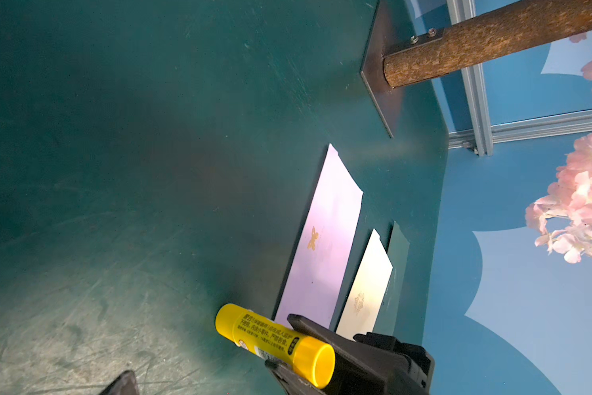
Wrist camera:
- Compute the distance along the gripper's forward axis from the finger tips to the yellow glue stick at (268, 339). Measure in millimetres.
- About 62 millimetres, forward only.
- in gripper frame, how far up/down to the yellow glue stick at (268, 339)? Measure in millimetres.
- It's 60 millimetres down in the gripper's frame.
